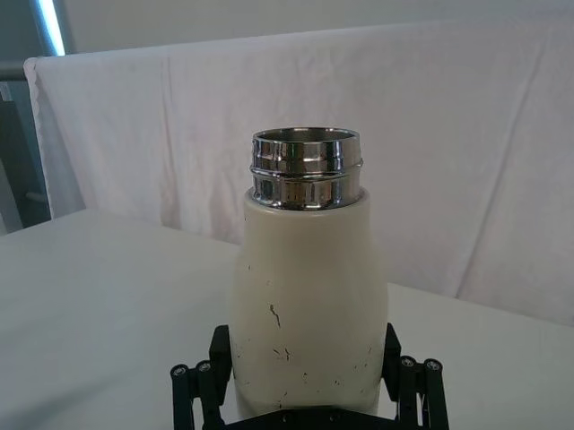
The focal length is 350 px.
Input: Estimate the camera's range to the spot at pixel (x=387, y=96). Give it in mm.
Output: The spot at pixel (x=387, y=96) sits about 438mm away.
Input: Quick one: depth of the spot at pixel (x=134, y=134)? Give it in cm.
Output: 69.9cm, roughly.
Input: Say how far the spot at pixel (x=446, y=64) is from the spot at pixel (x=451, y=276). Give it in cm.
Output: Roughly 26.0cm.
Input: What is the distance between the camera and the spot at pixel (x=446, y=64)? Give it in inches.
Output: About 15.6in.
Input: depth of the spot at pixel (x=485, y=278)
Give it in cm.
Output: I'd estimate 44.0cm.
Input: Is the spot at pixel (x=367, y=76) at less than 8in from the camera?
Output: no
